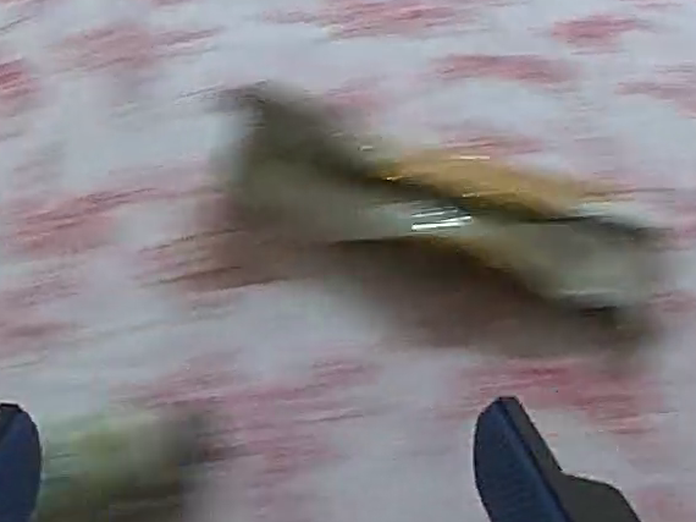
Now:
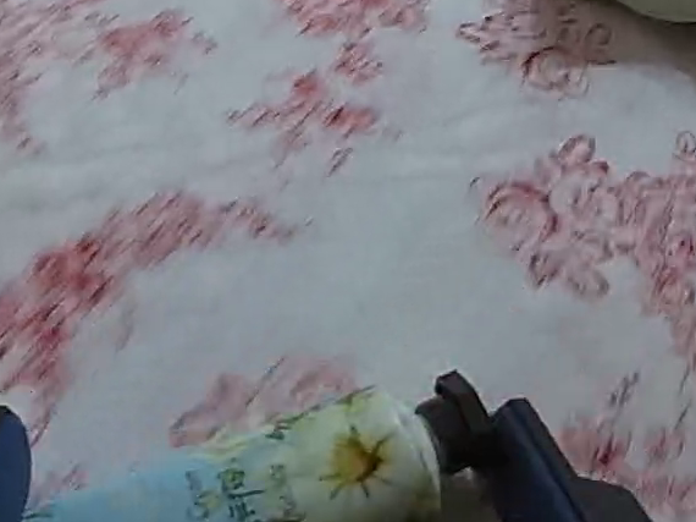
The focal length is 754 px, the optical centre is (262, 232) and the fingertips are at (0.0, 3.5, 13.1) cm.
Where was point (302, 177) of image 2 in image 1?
out of view
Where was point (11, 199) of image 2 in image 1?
out of view
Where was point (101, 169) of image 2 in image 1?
out of view
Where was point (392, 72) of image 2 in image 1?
[75, 293]
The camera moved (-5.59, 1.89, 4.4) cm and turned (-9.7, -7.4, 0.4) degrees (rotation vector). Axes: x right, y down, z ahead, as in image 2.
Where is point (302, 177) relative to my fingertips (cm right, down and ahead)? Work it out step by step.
Same point in image 1: out of view, so can't triangulate
Depth by eye ≈ 15.7 cm
Right of the camera = (x - centre x) * depth / focal length = (302 - 262) * 15.7 / 754 = 0.8 cm
Down from the camera = (y - centre y) * depth / focal length = (177 - 232) * 15.7 / 754 = -1.1 cm
Offset = (right, down, depth) - fingertips = (0.8, -1.1, 15.7) - (0.0, 3.5, 13.1) = (0.8, -4.6, 2.6) cm
Would closing now pinch that exact spot? no
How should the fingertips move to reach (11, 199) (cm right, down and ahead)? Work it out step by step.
Same point in image 1: out of view, so can't triangulate
Depth by eye ≈ 16.2 cm
Right of the camera ≈ -5.6 cm
Down from the camera ≈ -0.7 cm
Offset = (right, down, depth) - fingertips = (-5.6, -0.7, 16.2) - (0.0, 3.5, 13.1) = (-5.6, -4.2, 3.1) cm
Would closing now pinch that exact spot? no
